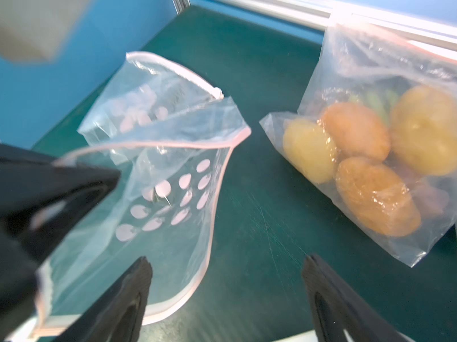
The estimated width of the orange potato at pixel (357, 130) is 5.9 cm.
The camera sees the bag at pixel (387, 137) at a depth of 21.5 cm.
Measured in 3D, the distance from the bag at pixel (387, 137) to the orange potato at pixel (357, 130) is 3.1 cm.
